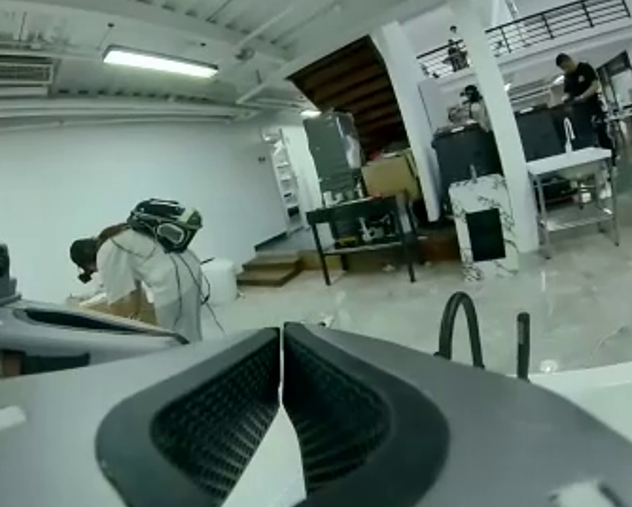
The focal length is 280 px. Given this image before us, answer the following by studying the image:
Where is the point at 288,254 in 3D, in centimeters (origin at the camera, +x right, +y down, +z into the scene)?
(-40.9, 2.0, 432.0)

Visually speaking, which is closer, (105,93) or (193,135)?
(105,93)

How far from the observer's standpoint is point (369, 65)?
3.454 metres

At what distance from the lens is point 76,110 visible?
206.9 centimetres

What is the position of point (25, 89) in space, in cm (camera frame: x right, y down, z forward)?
(-258.1, -132.3, 149.6)

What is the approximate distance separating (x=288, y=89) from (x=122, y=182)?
302.4cm

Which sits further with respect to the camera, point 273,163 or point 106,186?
point 273,163

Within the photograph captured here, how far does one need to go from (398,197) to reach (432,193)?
70.7 cm

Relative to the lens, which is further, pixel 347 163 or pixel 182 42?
pixel 347 163

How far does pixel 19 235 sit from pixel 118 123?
178.4 centimetres

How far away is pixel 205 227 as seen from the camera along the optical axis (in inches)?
153.89

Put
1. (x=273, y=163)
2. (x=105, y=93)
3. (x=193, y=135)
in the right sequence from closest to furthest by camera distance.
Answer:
(x=105, y=93) < (x=193, y=135) < (x=273, y=163)

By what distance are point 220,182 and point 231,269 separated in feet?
4.880

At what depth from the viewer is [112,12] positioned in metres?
1.244

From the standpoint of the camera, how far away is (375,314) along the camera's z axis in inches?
96.50

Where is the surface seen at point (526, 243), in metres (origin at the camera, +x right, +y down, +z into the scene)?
(2.067, -0.020, 2.555)

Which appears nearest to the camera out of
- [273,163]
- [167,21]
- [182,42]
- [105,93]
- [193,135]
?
[167,21]

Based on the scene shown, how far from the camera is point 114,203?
2824mm

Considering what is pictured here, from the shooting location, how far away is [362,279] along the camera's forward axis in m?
3.273

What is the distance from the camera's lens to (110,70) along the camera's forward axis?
219.7 cm

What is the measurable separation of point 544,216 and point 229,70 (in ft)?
12.816

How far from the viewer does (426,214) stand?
346.9 centimetres

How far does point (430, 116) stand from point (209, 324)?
14.018 ft
